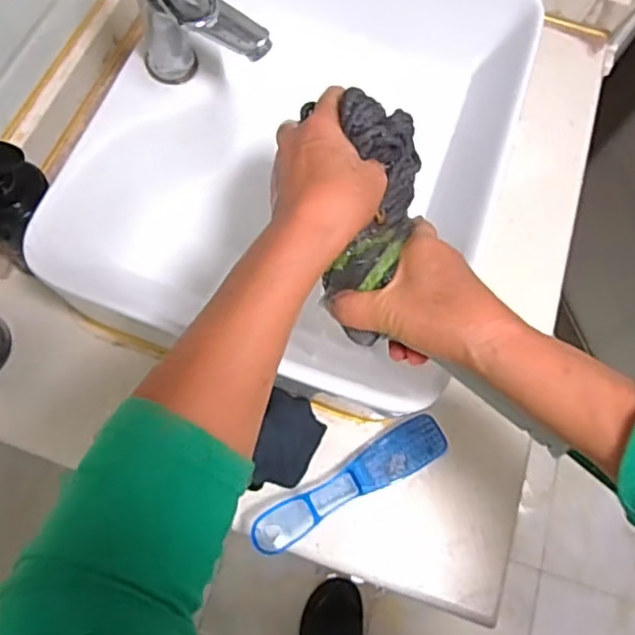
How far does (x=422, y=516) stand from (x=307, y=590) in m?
0.699

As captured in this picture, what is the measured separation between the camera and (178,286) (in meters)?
0.613

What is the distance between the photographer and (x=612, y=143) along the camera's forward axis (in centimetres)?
103.0

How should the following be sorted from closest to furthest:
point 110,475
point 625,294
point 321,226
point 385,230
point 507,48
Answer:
1. point 110,475
2. point 321,226
3. point 385,230
4. point 507,48
5. point 625,294

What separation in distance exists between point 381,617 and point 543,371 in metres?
1.042

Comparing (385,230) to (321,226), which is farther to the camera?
(385,230)

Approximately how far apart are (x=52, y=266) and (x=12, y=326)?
14.0 centimetres

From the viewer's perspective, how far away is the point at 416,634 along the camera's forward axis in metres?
1.249

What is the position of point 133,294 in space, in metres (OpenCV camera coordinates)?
(-0.167, -0.024, 0.584)

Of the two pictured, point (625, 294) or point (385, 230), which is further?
point (625, 294)

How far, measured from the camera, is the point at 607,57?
2.556 ft

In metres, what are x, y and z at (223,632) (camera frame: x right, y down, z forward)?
(-0.166, 0.543, 1.206)

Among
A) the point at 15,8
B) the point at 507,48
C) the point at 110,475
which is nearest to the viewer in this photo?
the point at 110,475

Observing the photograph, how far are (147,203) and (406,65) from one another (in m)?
0.354

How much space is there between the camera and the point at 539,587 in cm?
130.6

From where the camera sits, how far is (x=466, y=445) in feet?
2.009

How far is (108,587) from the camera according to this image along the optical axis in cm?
26.7

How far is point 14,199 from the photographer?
555 millimetres

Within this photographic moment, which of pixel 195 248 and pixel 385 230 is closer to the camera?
pixel 385 230

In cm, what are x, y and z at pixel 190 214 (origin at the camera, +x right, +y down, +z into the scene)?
(-12.4, -10.3, 62.1)

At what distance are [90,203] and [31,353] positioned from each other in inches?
6.92

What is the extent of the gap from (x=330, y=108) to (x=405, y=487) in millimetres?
355

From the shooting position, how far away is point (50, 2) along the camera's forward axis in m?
0.603
